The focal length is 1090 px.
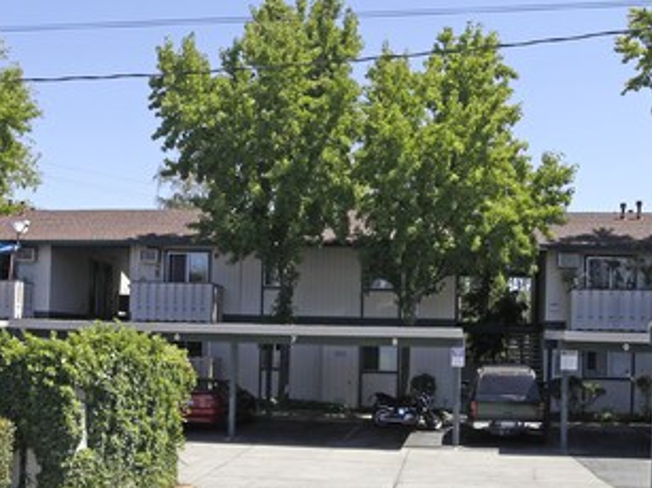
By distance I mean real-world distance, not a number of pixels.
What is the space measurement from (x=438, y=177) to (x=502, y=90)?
3.67 meters

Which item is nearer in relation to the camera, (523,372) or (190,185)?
(523,372)

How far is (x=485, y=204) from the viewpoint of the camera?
31.2 metres

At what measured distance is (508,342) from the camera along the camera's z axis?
4027 centimetres

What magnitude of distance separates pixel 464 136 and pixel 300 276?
8618mm

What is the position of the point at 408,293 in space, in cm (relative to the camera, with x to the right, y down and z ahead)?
(253, 152, 3313)

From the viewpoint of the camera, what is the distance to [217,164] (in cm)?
3281

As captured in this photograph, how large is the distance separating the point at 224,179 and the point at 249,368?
8.19 metres

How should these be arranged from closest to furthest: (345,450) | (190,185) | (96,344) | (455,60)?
(96,344), (345,450), (455,60), (190,185)

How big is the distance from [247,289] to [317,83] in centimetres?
837

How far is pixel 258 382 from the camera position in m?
37.7

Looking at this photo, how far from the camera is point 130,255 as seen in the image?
127ft

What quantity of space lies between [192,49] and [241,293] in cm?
862

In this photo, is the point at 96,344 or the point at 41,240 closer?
the point at 96,344

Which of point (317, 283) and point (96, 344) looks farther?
point (317, 283)

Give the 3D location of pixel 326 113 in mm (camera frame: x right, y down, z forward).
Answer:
(3, -3829, 32093)

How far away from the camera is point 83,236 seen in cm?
3726

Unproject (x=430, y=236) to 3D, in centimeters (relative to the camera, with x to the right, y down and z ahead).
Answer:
(303, -21, 3167)

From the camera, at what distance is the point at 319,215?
32.7 m

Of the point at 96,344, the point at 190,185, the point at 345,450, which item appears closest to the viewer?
the point at 96,344

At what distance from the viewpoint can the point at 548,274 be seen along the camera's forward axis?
35.6 metres

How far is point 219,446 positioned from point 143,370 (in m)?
12.3

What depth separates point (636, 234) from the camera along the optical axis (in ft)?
118
